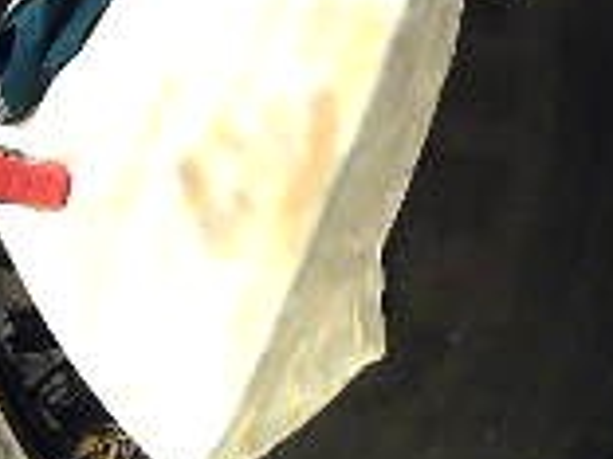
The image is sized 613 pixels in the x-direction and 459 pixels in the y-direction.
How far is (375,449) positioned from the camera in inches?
28.92

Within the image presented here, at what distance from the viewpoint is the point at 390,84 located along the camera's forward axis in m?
0.165

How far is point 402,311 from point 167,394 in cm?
70.0

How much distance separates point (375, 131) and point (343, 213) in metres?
0.052

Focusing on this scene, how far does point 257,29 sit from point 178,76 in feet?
0.227

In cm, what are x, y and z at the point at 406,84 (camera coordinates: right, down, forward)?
(7.3, -10.1, 19.2)

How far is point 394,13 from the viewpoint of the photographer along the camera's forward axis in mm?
146

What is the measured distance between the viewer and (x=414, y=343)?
29.40 inches

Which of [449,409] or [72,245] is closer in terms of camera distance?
[72,245]

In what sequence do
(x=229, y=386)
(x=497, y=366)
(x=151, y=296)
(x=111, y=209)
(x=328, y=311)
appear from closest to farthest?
1. (x=229, y=386)
2. (x=151, y=296)
3. (x=111, y=209)
4. (x=328, y=311)
5. (x=497, y=366)

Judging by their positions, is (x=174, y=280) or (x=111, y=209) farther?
(x=111, y=209)

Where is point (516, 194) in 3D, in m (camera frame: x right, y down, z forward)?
(0.567, -0.085, 0.706)

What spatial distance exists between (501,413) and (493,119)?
0.805 m

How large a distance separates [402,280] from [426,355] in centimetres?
21.0

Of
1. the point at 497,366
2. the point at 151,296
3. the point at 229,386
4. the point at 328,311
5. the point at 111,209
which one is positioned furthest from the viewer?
the point at 497,366

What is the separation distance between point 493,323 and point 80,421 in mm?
903

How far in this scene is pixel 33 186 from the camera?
0.187 metres

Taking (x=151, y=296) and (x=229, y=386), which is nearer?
(x=229, y=386)

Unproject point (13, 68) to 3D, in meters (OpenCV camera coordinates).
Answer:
(-0.357, -0.197, 0.221)

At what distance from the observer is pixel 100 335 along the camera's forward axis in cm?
19.3

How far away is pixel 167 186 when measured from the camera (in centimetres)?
18.2

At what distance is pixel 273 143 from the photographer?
0.524 ft

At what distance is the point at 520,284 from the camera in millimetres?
682
